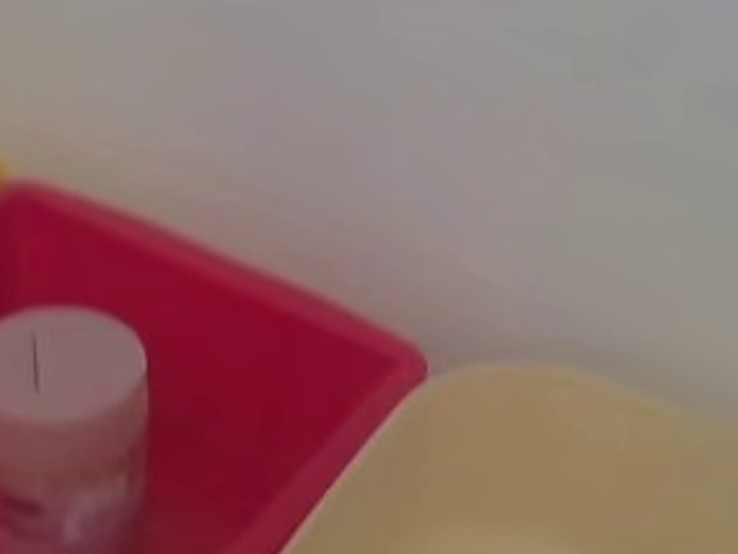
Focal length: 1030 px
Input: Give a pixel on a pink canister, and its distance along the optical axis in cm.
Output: (58, 451), 28 centimeters
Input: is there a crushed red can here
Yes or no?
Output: No.
